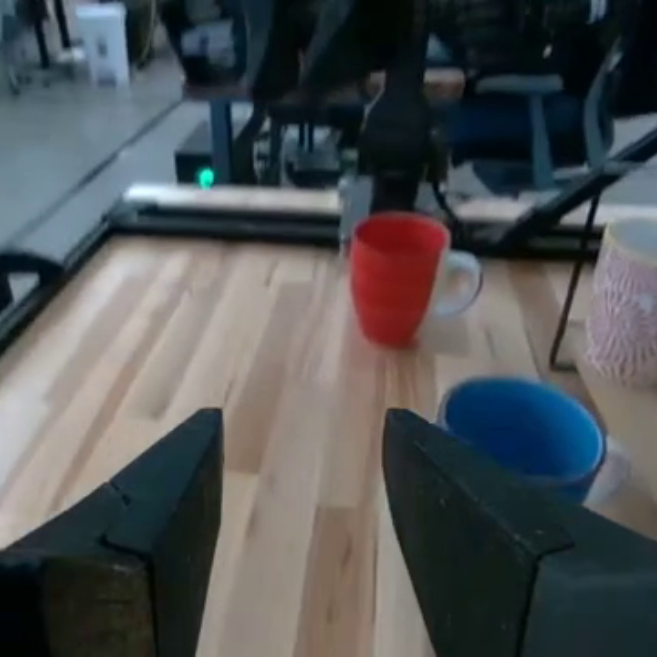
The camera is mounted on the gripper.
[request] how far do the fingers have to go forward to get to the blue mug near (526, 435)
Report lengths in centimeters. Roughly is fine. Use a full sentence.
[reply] Only counting the approach direction, the blue mug near (526, 435) is forward of the fingertip plane by 23 cm.
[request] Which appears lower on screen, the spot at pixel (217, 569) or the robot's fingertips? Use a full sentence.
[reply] The spot at pixel (217, 569) is lower in the image.
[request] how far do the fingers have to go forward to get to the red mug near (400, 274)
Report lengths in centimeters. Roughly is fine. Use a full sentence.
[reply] Only counting the approach direction, the red mug near (400, 274) is forward of the fingertip plane by 40 cm.
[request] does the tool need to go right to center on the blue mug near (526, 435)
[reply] Yes
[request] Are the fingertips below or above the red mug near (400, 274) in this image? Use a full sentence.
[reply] In the image, the fingertips are below the red mug near (400, 274).
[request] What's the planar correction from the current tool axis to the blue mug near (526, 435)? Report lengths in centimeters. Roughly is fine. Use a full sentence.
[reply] The in-plane displacement from the gripper axis to the blue mug near (526, 435) amounts to 16 cm right and 13 cm down.
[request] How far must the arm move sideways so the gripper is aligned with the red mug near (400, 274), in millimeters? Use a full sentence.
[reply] Lining my fingers up with the red mug near (400, 274) takes a sideways move of 111 mm right.
